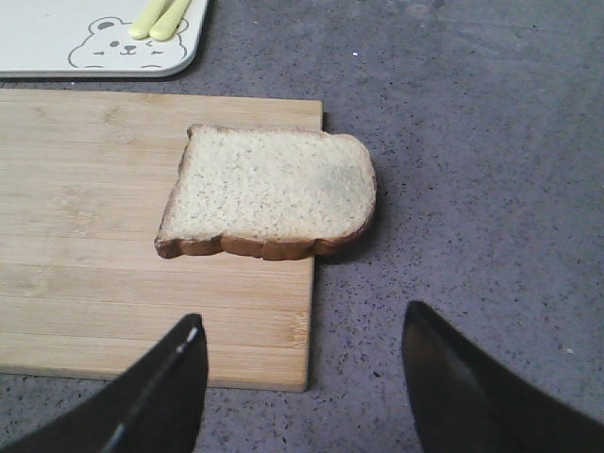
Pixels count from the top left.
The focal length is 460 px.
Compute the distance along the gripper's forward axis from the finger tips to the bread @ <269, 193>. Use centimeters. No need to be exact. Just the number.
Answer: 20
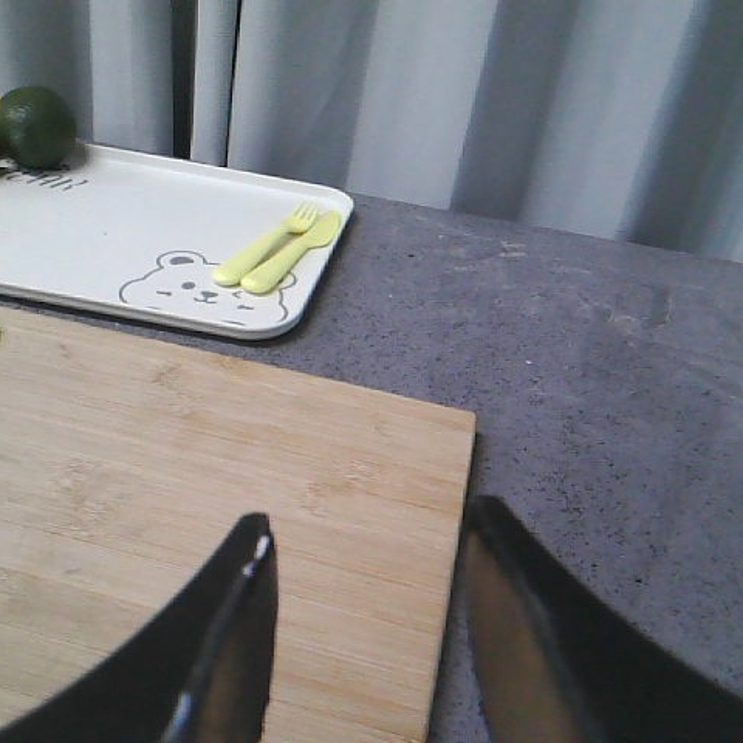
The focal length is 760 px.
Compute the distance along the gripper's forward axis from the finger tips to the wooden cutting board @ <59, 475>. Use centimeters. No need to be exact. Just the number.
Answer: 21
